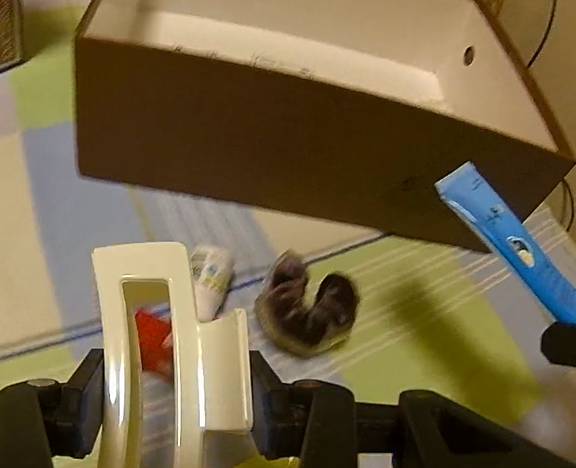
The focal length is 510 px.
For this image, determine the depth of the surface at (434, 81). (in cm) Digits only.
54
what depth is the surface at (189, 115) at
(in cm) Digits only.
29
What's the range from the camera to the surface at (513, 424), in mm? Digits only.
319
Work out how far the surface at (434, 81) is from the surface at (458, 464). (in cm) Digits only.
53
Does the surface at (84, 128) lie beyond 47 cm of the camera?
no
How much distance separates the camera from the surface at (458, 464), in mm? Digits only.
72
